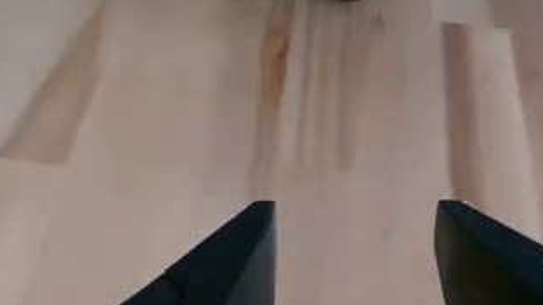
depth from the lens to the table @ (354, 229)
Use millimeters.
258
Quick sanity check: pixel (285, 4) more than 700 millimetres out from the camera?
no
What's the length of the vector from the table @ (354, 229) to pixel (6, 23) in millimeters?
213
